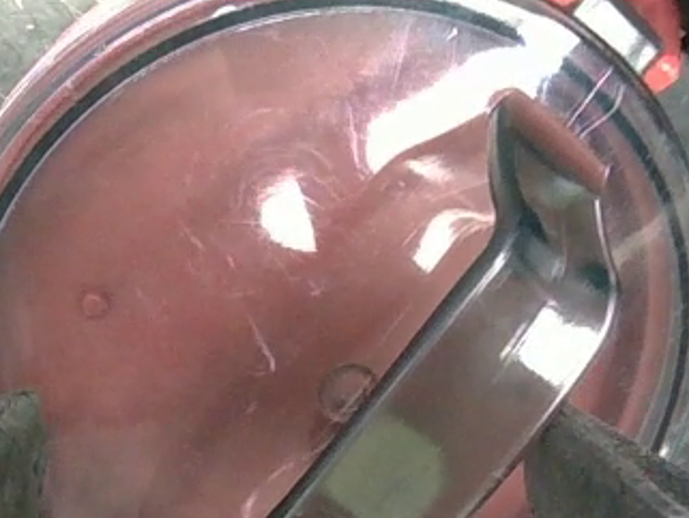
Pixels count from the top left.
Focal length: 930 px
Operator: Give me the range from the camera to pixel (132, 228).
Robot: roughly 15.5 cm
Operator: Quick one: depth of pixel (157, 110)?
Robot: roughly 14.7 cm
Operator: What is the true 3D distance from pixel (365, 321) to pixel (179, 418)?
Robot: roughly 3.7 cm
Operator: Work out how far pixel (365, 321) is from the camera's viewpoint.
Robot: roughly 16.0 cm
Operator: I'd like the distance from the camera to pixel (507, 368).
Robot: roughly 13.2 cm
